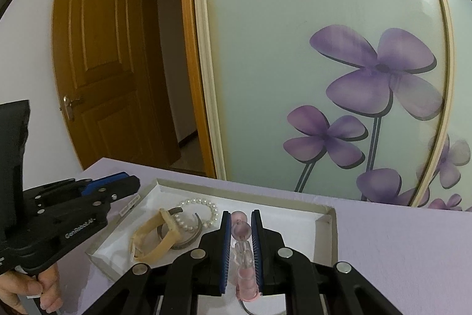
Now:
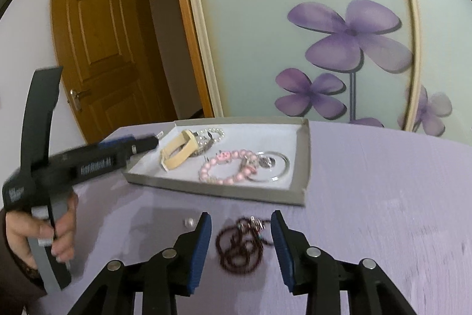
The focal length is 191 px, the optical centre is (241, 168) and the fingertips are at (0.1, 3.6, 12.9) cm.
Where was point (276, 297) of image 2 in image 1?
out of view
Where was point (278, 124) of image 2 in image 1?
[291, 209]
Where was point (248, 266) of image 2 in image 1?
out of view
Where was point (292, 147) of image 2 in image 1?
[309, 241]
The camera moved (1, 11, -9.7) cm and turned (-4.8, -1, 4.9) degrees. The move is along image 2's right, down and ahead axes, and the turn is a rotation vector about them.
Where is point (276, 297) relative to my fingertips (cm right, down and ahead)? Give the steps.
Match in image 1: out of view, so can't triangulate
Depth by eye ≈ 13.4 cm
Right of the camera ≈ 3.0 cm
Down from the camera ≈ 11.0 cm
From the fingertips = (right, down, depth) - fingertips = (3.0, 11.0, 13.4) - (0.1, 3.6, 12.9) = (2.9, 7.4, 0.5) cm
Between the fingers? no
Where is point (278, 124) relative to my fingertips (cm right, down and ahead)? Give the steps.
Match in image 1: (291, 209)
Lens distortion: small
With the camera's turn undone = (291, 209) rotated by (4.8, 1, -4.9) degrees = (297, 188)
Disparity in y = 188 - 124 = 64 px
Pixels from centre = 188 - 168 = 20 px
Depth = (focal length · move down - pixels from centre · move ahead) / disparity = (191 · 11 - 20 · (-9.7)) / 64 = (2101 - (-194)) / 64 = 2295 / 64 = 35.9 cm
Right of the camera ≈ 7.1 cm
Down from the camera ≈ -8.5 cm
From the fingertips = (right, down, depth) - fingertips = (7.1, -8.5, 35.9) - (0.1, 3.6, 12.9) = (7.0, -12.1, 23.0) cm
Between the fingers? no
